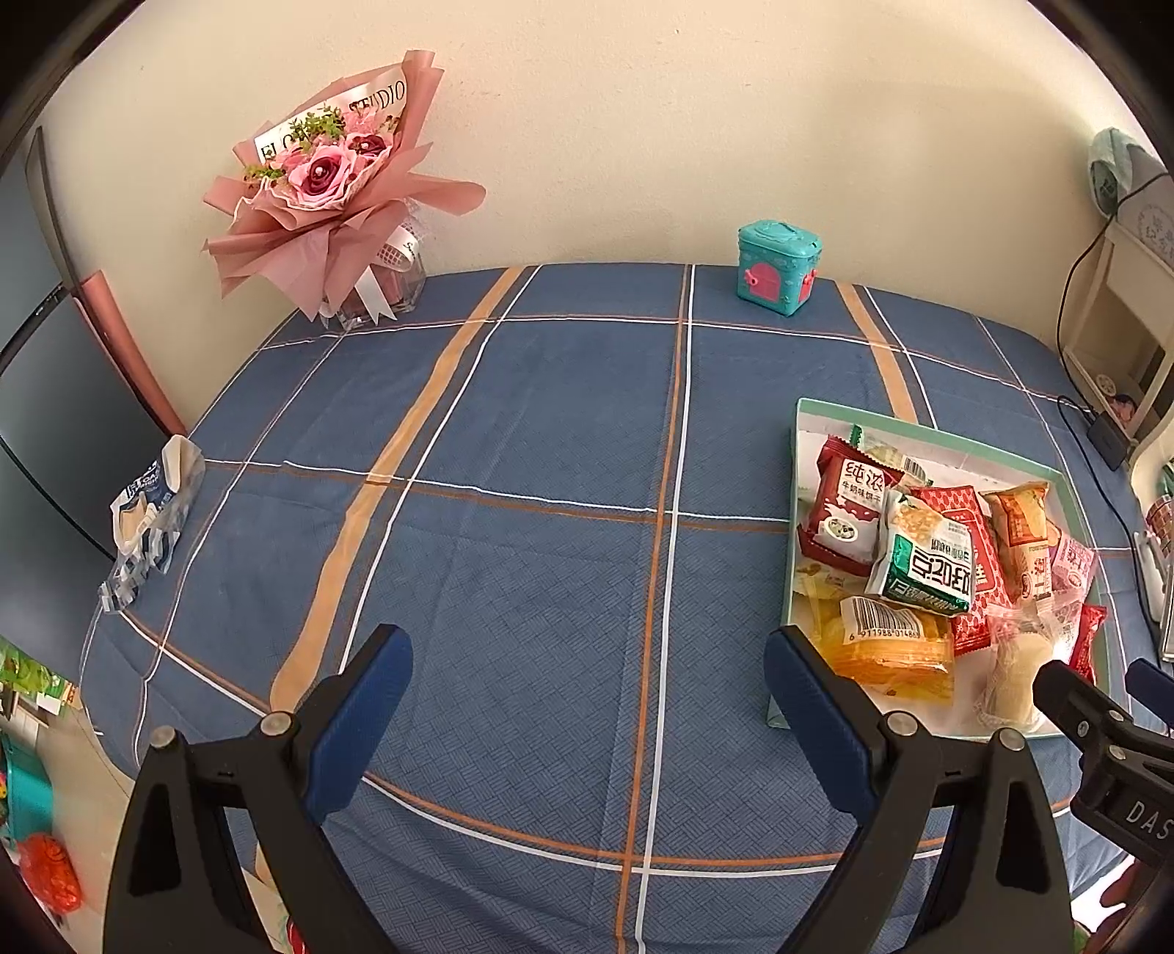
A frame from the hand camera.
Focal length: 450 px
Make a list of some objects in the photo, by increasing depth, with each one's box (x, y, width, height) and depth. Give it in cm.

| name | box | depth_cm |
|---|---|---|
| yellow bread package | [810, 596, 144, 106] | 17.3 |
| green white snack packet | [865, 487, 109, 129] | 18.2 |
| red snack packet | [798, 436, 106, 141] | 21.8 |
| pink flower bouquet | [204, 51, 281, 273] | 30.9 |
| teal bin | [737, 219, 85, 97] | 37.7 |

